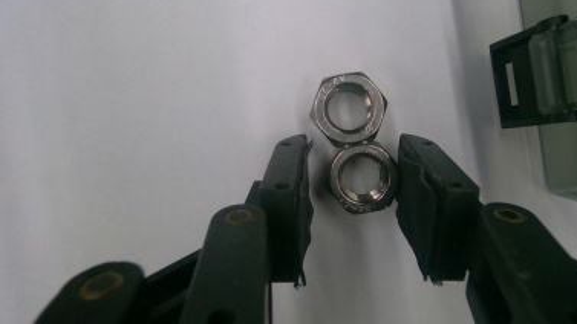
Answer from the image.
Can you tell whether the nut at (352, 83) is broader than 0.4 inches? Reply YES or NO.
YES

